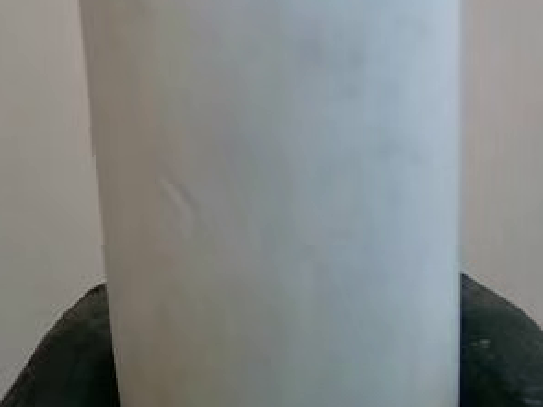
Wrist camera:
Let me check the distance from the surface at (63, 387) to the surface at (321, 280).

Approximately 1in.

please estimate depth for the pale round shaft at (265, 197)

Approximately 2in.

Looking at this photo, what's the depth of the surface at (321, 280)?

Depth: 2in.

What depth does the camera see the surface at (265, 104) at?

2in or so.

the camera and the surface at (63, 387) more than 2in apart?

Yes

